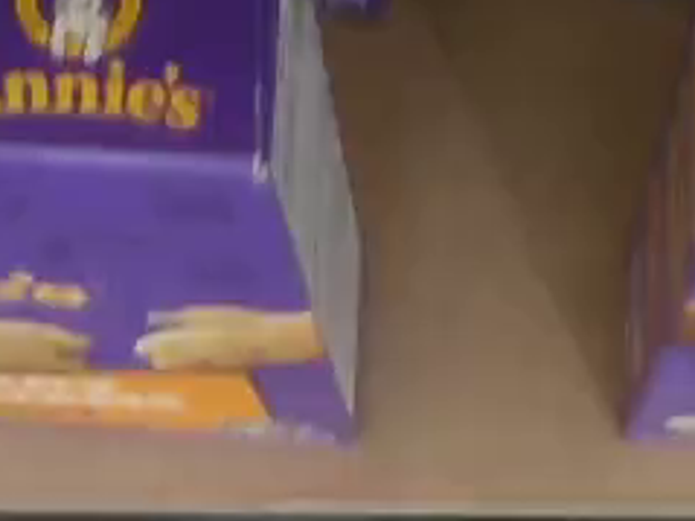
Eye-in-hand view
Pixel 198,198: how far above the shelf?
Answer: 18.8cm
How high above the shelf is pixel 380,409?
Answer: 0.0cm
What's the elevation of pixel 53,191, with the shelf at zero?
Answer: 18.8cm
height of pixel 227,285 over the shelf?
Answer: 14.7cm
